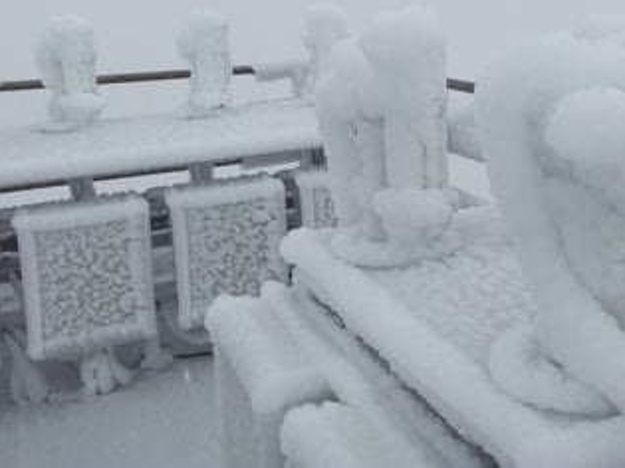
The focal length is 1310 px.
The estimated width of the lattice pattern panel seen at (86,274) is 0.38 m.
